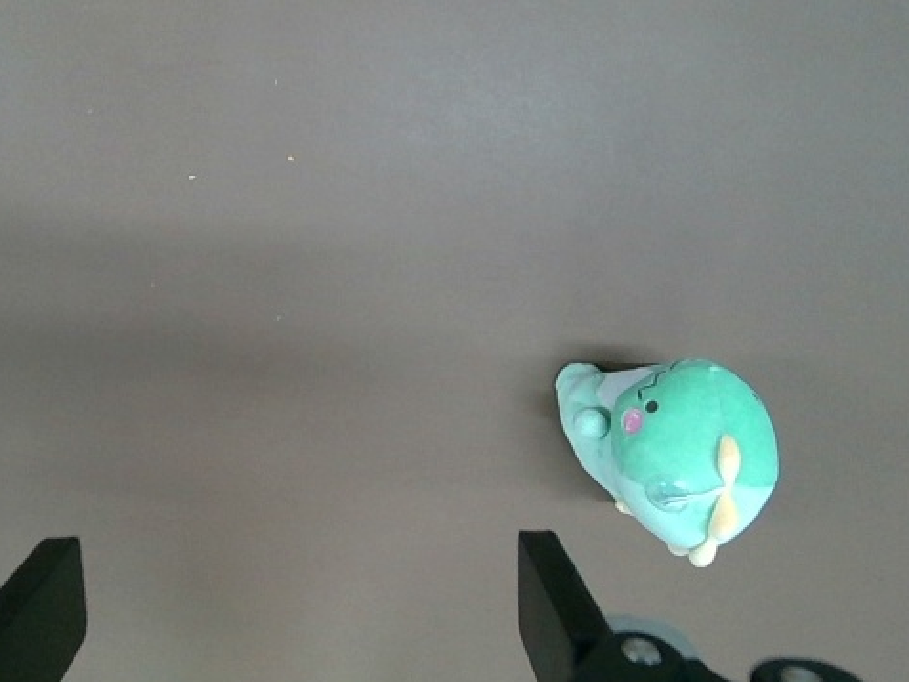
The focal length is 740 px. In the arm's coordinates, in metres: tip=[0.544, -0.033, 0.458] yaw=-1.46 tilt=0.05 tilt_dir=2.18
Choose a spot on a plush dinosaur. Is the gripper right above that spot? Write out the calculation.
Plush dinosaur: pixel (675, 438)
Where the gripper would land: (358, 271)
Error right in the image ≈ 0.205 m
Error up in the image ≈ -0.087 m
Image right, in the arm's axes = (cos(yaw), sin(yaw)) = (cos(-1.46), sin(-1.46)) = (0.111, -0.994)
Image up, in the arm's axes = (-sin(yaw), cos(yaw)) = (0.994, 0.111)
Move = error right × image right + error up × image up = 0.205 × (0.111, -0.994) + (-0.087) × (0.994, 0.111) = (-0.064, -0.213) m
Target = tip + move = (0.544, -0.033) + (-0.064, -0.213) = (0.480, -0.246) m
Distance to move = √((-0.064)² + (-0.213)²) = 0.222 m
Lined up (within 0.02 m)? 0.222 ≥ 0.02, so no
